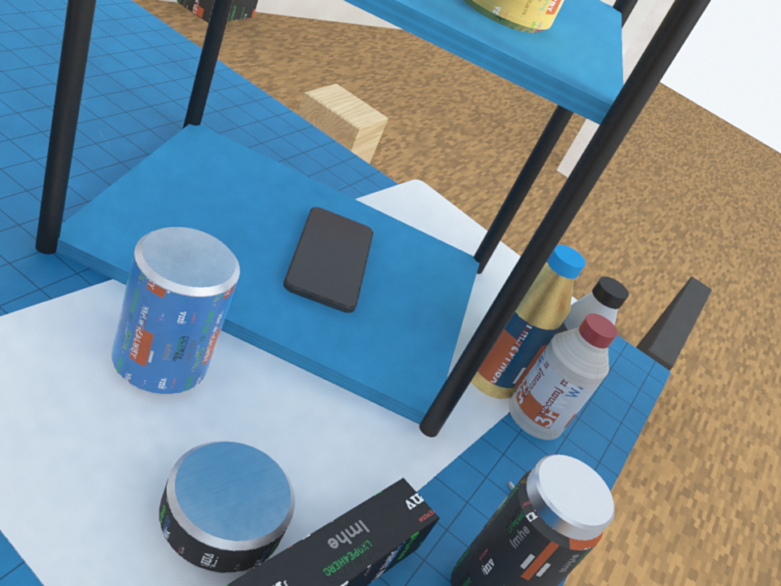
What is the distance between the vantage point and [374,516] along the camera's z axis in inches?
20.88

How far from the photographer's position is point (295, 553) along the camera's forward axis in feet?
1.596

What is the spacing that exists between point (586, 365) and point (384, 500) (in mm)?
228

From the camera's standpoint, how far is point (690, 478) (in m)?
1.953

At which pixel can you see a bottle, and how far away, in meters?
(531,325), 0.684 meters

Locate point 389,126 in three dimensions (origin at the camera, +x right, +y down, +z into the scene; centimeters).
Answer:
(-0.4, -60.3, 283.8)

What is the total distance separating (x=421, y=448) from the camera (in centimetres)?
65.2

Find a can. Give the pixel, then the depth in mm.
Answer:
[226, 506], 500 mm

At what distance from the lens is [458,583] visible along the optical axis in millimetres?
546

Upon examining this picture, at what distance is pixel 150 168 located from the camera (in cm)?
78.4

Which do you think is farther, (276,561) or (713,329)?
(713,329)

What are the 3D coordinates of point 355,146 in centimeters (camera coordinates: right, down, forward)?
(-8.6, -36.7, 195.7)

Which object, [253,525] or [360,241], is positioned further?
[360,241]

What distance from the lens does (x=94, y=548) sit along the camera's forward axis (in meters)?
0.484

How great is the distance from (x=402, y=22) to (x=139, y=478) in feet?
1.144

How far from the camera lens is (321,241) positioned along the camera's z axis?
785 millimetres

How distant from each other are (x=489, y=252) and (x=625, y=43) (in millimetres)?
4378

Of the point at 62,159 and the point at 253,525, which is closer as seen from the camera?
the point at 253,525

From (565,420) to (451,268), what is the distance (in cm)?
22.3
